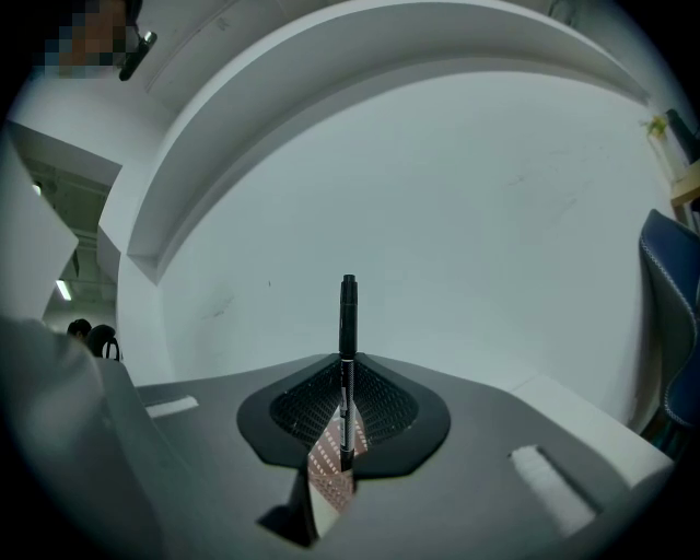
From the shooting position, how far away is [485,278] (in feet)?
0.56

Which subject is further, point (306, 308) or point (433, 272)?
point (306, 308)

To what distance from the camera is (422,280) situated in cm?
19.6

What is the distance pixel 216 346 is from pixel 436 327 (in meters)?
0.46

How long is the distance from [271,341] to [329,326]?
11.8 cm

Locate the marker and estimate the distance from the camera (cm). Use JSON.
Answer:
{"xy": [348, 327], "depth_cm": 11.3}

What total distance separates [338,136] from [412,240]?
0.816 feet

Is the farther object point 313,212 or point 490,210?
point 313,212

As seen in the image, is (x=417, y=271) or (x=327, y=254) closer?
(x=417, y=271)

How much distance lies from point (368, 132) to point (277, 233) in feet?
0.80

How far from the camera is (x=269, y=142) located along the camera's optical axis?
32.0 centimetres

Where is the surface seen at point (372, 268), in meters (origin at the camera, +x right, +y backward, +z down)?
(0.029, -0.217, -0.010)

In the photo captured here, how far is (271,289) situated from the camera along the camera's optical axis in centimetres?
26.6

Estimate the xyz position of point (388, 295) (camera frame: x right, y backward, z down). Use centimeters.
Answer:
(4.9, -20.7, 2.5)

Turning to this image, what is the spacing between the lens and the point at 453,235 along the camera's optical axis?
18.9cm

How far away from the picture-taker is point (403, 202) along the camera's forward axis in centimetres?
21.2

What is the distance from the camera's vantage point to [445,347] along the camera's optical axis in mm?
180

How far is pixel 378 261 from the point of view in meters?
0.21

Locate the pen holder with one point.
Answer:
[325,473]
